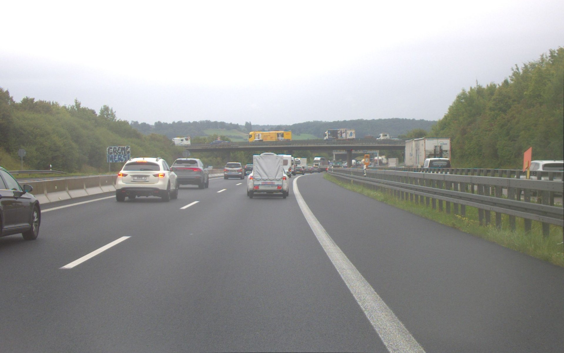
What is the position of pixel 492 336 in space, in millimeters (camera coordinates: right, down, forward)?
(1886, 1437, 8934)

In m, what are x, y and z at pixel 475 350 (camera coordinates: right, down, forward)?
(1.59, 1.44, 8.22)

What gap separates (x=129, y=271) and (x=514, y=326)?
632 cm

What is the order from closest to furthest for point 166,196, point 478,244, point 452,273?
point 452,273 → point 478,244 → point 166,196

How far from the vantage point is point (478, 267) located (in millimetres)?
14719

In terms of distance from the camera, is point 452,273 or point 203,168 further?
point 203,168

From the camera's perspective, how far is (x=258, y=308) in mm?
10493

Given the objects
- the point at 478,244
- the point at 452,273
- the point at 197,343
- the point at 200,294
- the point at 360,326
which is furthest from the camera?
the point at 478,244

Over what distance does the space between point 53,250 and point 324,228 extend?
304 inches

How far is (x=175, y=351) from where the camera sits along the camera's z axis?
26.7 ft

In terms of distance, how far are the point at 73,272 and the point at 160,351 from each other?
5846 mm

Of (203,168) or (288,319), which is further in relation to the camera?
(203,168)

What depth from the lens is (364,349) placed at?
8.24 metres

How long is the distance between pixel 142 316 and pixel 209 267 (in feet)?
14.6

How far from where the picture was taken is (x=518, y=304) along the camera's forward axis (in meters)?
10.7

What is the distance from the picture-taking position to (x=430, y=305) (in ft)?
35.4

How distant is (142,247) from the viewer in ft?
58.8

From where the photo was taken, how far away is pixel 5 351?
798 cm

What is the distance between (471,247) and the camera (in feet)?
60.4

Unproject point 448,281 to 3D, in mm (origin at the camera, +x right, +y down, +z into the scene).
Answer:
(2161, 1381, 12947)

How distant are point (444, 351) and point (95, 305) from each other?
13.5 ft

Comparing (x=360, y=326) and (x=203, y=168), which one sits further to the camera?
(x=203, y=168)

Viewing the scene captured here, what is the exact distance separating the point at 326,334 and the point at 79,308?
2875 mm
